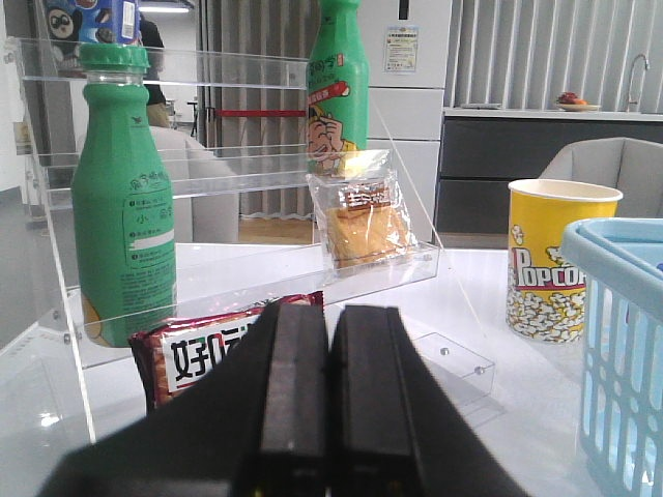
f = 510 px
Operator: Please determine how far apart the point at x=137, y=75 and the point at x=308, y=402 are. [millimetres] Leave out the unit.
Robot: 311
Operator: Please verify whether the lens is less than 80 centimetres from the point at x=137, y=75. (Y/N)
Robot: Y
